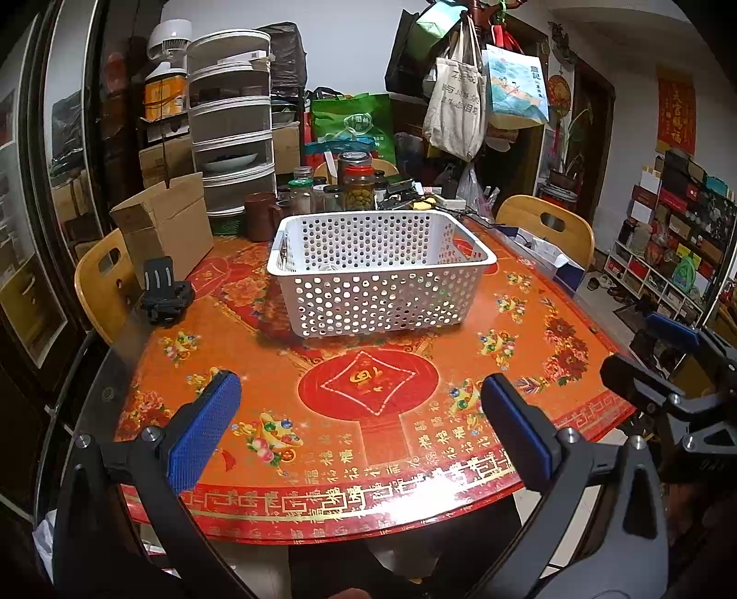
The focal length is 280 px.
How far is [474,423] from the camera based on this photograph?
293mm

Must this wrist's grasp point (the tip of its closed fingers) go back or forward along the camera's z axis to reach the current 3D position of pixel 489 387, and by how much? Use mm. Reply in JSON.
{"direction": "back", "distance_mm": 36}

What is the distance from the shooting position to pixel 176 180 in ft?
1.847

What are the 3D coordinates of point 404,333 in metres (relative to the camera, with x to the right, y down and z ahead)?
(0.068, 0.063, 0.425)

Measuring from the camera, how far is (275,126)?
0.968m

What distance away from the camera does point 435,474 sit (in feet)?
0.800

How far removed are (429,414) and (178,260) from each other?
54.2cm

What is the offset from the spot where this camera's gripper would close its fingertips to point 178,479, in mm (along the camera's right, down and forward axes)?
(-52, 19, -75)

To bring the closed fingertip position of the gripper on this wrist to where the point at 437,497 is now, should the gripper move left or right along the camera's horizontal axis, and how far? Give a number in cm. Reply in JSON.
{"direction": "right", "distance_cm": 7.9}

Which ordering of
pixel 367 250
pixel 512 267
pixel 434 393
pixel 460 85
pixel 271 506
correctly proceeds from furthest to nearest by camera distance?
pixel 460 85 > pixel 512 267 > pixel 367 250 > pixel 434 393 > pixel 271 506

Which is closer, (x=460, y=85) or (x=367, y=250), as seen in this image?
(x=367, y=250)

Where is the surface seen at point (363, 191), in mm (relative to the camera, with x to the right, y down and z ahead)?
(10, -295, 798)

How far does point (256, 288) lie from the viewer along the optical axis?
518mm

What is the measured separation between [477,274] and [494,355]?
12.5 centimetres

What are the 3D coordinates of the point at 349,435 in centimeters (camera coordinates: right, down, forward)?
(-1.1, 15.9, 28.7)

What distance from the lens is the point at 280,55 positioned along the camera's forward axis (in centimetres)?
83.1

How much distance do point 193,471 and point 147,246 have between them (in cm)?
54.2

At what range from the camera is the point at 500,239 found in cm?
73.5

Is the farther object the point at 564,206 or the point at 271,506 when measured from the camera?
the point at 564,206

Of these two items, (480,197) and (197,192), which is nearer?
(197,192)

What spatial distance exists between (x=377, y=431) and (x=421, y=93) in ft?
4.198

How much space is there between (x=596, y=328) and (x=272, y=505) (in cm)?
60.8

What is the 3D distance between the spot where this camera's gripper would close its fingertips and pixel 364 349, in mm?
272

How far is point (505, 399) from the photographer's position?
83mm

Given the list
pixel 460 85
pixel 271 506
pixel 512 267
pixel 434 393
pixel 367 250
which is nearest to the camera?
pixel 271 506

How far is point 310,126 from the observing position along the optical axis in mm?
1181

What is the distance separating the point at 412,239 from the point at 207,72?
651 millimetres
